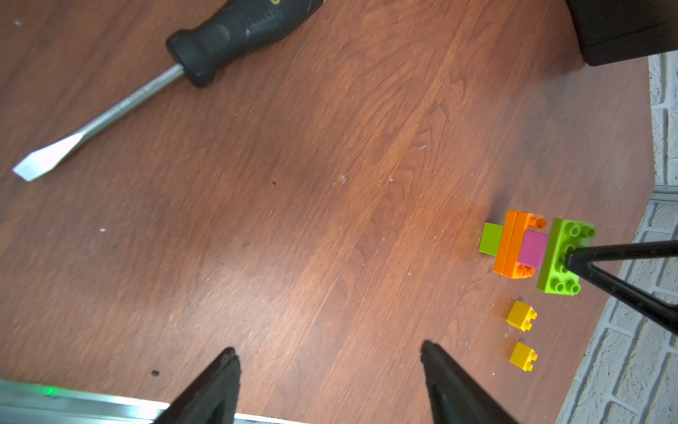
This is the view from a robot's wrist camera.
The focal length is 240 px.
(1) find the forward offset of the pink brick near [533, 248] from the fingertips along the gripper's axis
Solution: approximately 5.4 in
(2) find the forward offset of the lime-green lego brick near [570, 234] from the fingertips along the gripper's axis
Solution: approximately 5.2 in
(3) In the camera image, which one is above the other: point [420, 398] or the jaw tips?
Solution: the jaw tips
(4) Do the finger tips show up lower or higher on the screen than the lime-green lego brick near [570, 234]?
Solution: lower
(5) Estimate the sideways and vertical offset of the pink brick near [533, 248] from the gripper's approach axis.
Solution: right by 7.8 in, then down by 1.7 in
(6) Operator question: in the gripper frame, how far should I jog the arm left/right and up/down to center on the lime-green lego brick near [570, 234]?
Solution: right by 8.9 in, then down by 1.1 in
